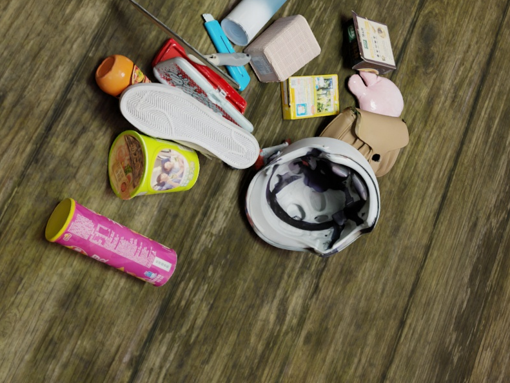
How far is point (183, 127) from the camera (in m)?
0.939
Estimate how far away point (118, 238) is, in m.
0.926
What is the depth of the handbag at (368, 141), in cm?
128.1
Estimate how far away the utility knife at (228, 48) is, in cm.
111.2
